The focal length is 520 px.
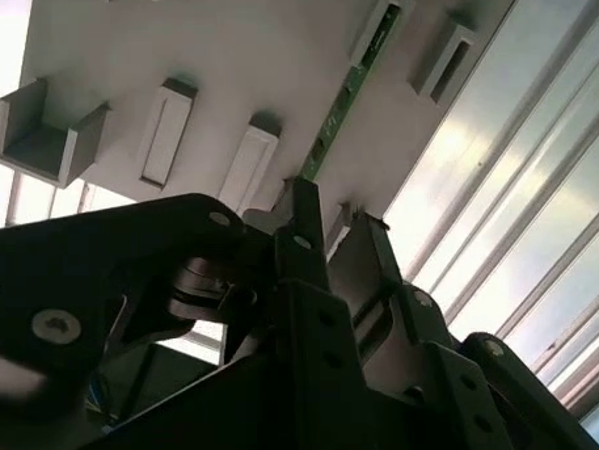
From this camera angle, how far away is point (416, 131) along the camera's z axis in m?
0.276

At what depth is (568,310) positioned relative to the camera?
0.334 metres

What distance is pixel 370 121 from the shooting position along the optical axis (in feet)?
0.897

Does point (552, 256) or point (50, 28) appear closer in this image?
point (50, 28)

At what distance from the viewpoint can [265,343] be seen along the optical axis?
3.77 inches

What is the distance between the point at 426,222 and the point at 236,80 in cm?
13.5

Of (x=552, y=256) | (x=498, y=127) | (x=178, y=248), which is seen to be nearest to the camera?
(x=178, y=248)

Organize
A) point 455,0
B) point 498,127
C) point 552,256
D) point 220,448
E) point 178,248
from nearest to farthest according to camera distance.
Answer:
point 220,448 < point 178,248 < point 455,0 < point 498,127 < point 552,256

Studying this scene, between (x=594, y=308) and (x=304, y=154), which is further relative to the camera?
(x=594, y=308)

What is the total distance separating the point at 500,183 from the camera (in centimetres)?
29.4

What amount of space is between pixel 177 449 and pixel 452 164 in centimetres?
25.4

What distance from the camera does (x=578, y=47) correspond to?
0.258m

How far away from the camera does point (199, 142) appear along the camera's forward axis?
28.1cm

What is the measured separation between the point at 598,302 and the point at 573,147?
0.368 ft

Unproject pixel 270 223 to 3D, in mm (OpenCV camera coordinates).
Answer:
(-7, 0, 134)

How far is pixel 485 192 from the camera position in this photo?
0.297 meters

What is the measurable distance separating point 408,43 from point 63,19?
168mm

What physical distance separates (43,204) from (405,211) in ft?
0.714

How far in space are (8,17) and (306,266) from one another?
0.240 m

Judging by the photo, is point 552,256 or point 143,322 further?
point 552,256

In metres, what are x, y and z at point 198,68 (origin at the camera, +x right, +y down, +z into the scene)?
(-0.050, -0.078, 0.263)

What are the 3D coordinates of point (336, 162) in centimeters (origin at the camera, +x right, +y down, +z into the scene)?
(2.0, -3.4, 28.4)

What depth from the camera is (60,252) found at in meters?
0.084
